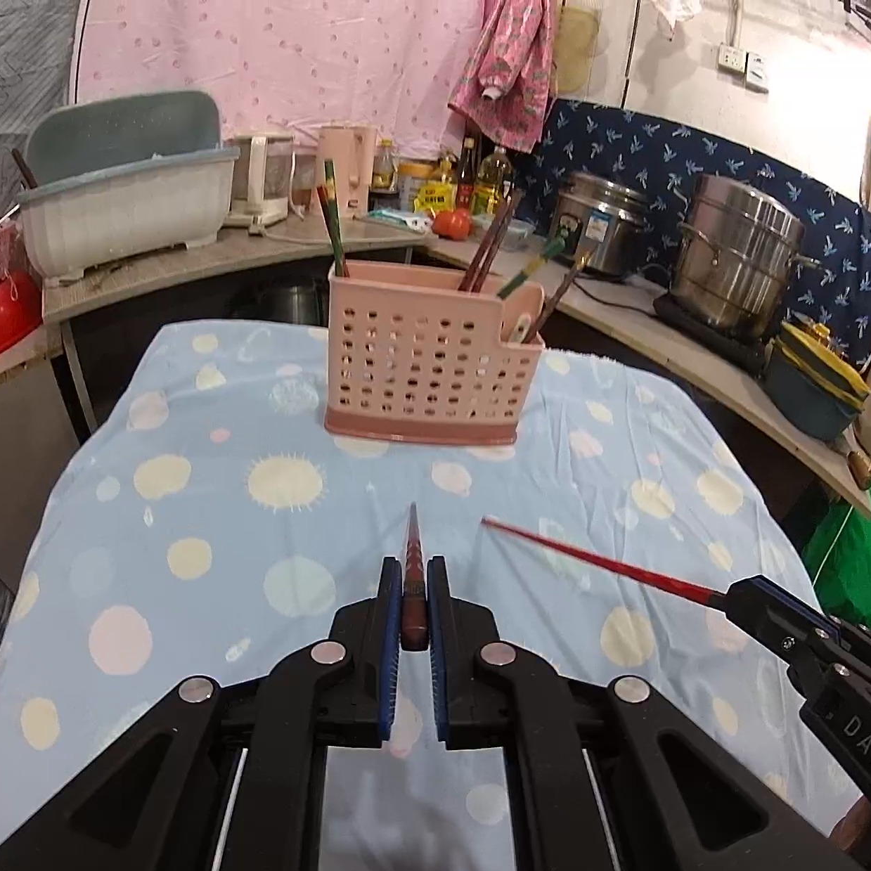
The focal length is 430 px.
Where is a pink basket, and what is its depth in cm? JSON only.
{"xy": [422, 366], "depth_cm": 35.6}
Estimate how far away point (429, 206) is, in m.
1.058
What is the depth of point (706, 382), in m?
0.605
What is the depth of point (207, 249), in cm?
64.4
